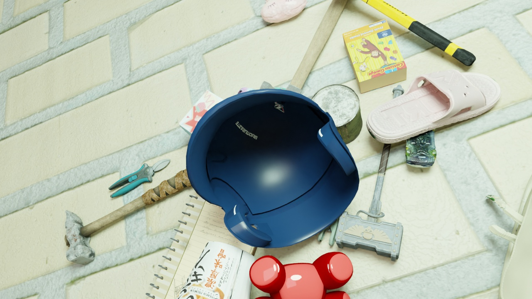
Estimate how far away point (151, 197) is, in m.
0.76
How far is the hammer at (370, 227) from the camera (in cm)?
66.2
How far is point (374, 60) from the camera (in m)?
0.73
